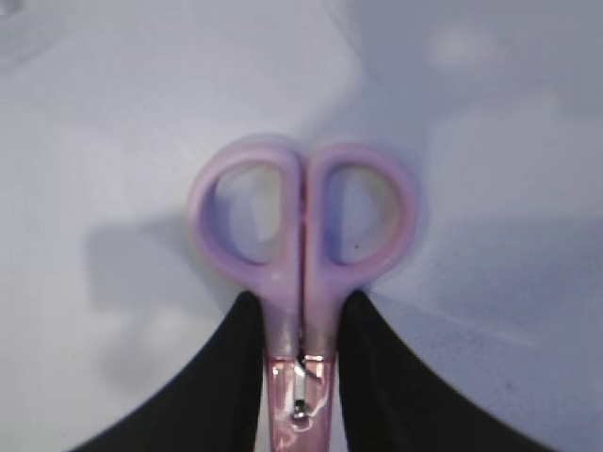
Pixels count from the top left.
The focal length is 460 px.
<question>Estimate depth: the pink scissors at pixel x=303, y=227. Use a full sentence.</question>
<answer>Seen from the camera, the pink scissors at pixel x=303, y=227 lies at a depth of 11 centimeters.</answer>
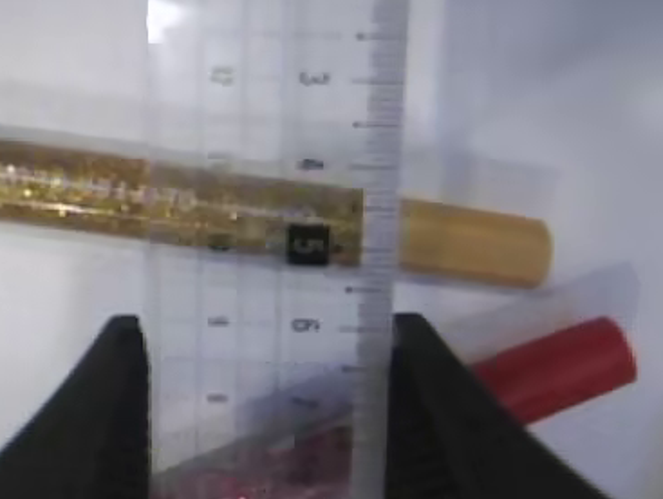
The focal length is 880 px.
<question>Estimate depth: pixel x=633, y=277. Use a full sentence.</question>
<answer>Seen from the camera, pixel x=633, y=277 lies at a depth of 18 centimeters.</answer>
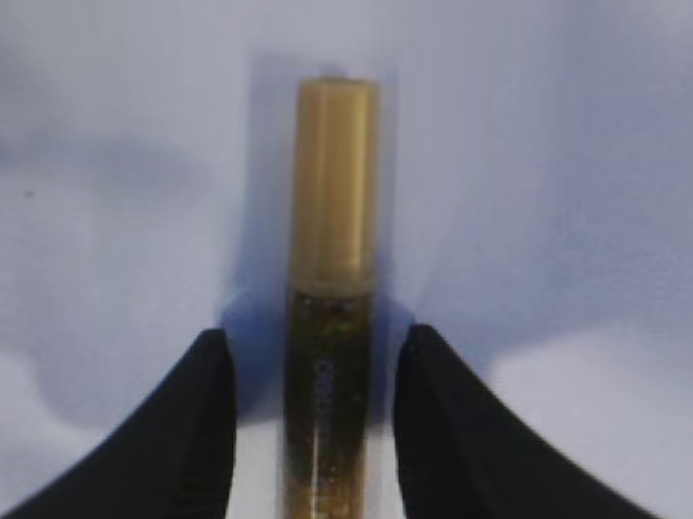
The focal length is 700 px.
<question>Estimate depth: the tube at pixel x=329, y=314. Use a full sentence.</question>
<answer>Seen from the camera, the tube at pixel x=329, y=314 lies at a depth of 11 centimeters.</answer>
